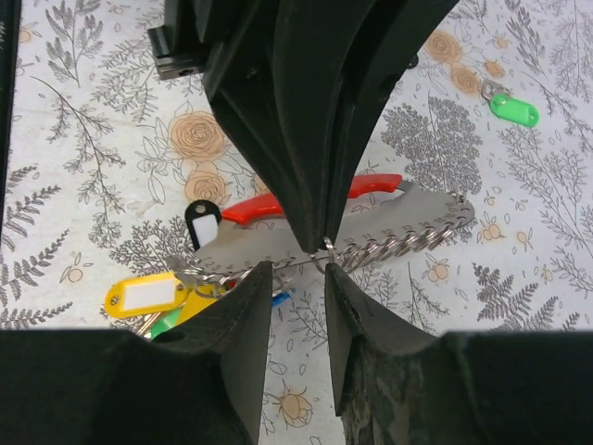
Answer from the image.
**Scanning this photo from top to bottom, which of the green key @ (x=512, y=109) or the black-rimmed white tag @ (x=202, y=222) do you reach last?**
the black-rimmed white tag

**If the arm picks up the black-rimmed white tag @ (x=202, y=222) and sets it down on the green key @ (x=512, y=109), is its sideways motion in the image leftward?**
no

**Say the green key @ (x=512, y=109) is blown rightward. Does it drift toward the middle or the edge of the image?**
the edge

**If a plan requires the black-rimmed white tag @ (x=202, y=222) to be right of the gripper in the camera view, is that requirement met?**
no

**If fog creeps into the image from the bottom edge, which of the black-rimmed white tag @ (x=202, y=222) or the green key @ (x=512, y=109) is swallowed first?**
the black-rimmed white tag

